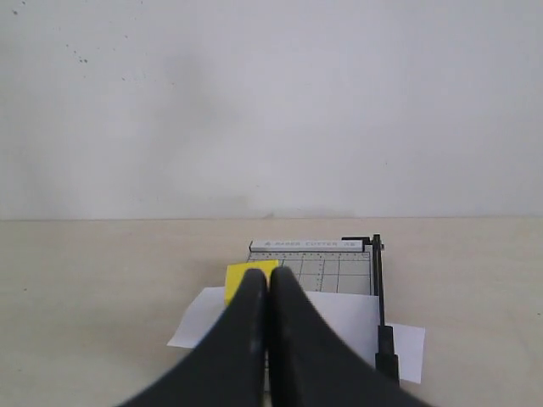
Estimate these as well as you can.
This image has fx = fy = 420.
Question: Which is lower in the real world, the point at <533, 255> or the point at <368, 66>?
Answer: point at <533, 255>

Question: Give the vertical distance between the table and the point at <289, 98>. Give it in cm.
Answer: 22.1

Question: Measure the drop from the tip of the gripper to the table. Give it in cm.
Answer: 30.1

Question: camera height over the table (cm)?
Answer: 38.0

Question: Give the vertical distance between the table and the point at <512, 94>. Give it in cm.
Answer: 19.6

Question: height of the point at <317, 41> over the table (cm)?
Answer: 30.1

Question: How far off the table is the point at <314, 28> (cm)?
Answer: 31.8

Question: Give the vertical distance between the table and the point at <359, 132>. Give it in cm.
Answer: 15.6

